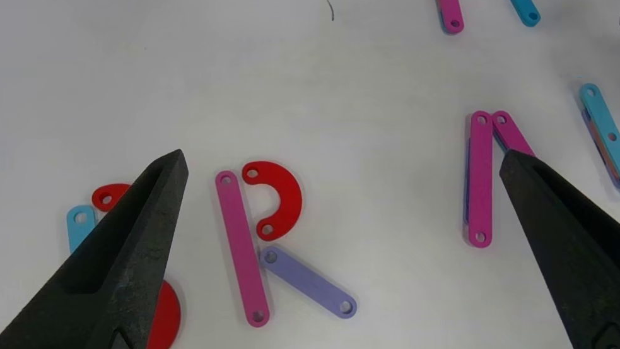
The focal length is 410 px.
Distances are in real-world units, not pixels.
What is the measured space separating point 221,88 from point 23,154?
17.6 centimetres

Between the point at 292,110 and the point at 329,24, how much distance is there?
4.22 inches

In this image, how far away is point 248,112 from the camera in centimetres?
37.5

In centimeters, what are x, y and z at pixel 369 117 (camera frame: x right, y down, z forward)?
(5.7, -5.3, 38.3)

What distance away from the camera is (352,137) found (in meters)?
0.374

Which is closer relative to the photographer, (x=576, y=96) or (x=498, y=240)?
(x=498, y=240)

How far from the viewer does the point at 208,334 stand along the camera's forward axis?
306 millimetres

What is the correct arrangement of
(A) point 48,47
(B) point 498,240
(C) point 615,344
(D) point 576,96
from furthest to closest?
(D) point 576,96 → (A) point 48,47 → (B) point 498,240 → (C) point 615,344

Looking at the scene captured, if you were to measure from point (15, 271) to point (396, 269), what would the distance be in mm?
299

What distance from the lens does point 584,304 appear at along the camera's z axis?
0.085 m

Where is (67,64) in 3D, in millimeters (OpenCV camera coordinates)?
(-223, -101, 377)

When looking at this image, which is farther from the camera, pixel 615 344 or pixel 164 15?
pixel 164 15

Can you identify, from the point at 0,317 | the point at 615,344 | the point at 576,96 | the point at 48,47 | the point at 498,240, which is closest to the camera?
the point at 615,344

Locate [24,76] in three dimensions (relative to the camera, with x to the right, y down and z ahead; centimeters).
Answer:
(-25.8, -8.8, 37.0)

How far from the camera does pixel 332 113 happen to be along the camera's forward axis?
38.1cm

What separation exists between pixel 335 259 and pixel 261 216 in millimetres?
71

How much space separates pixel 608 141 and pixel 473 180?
14.9 cm

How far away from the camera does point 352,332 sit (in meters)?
0.315

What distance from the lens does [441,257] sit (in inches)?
13.47

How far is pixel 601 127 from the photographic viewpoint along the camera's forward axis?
1.279 ft

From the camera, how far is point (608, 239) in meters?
0.087

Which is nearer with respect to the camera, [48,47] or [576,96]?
[48,47]

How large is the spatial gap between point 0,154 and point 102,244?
337mm
